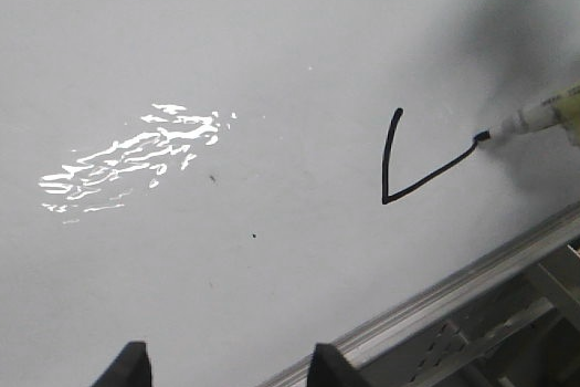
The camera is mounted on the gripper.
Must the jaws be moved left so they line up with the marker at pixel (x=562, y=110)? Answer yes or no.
No

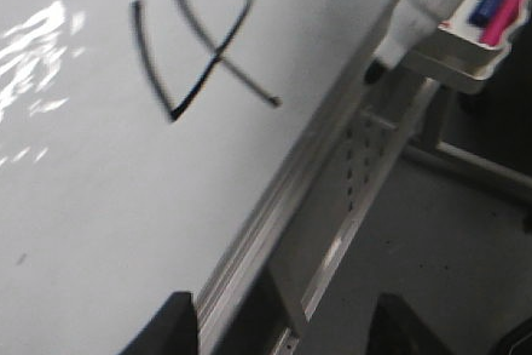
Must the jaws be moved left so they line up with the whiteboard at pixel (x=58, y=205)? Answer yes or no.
Yes

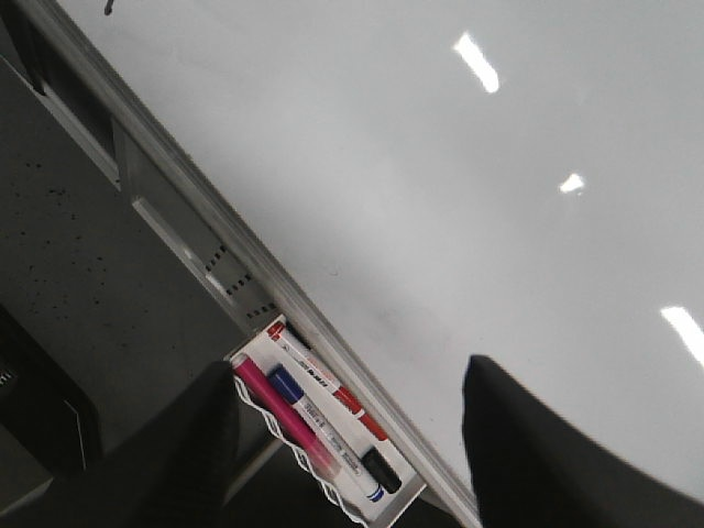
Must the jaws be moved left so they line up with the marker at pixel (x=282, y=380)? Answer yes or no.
Yes

